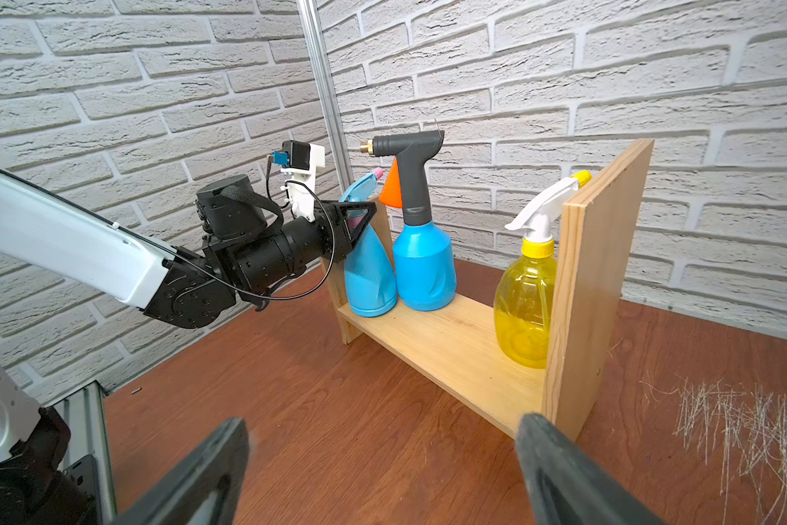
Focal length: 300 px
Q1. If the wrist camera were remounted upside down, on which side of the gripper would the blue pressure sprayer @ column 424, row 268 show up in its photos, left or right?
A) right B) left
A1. B

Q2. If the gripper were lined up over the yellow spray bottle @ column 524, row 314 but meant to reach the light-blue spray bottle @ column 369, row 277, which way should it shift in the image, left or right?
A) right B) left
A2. B

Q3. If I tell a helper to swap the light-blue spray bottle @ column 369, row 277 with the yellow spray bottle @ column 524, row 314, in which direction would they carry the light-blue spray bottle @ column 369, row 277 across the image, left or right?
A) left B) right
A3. B

